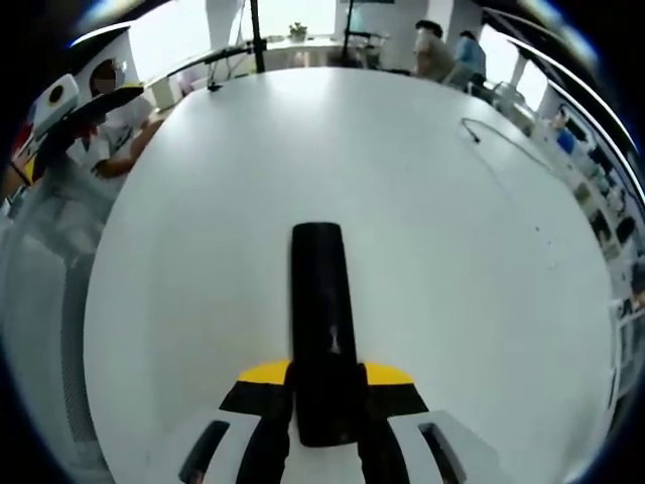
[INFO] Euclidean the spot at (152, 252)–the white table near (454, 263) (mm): 274
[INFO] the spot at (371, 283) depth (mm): 149
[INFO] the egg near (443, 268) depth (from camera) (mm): Egg not found.
